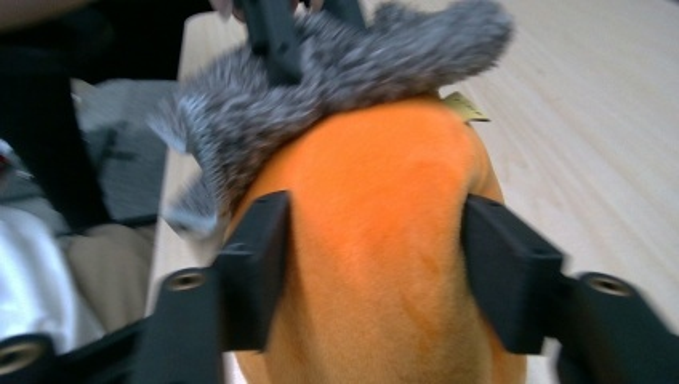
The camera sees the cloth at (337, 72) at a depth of 11.8 cm.
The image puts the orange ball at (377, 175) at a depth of 10.7 cm.
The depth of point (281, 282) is 8.6 cm.
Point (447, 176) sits 8.6 cm from the camera.
